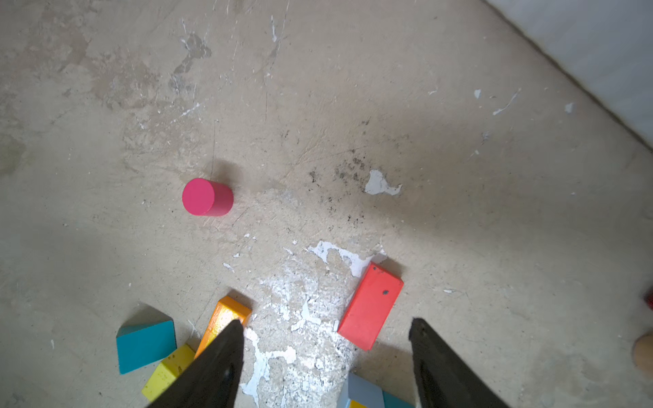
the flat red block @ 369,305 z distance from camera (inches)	7
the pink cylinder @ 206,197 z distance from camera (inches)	7
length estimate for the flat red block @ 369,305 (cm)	6
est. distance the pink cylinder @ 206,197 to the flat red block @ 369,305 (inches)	6
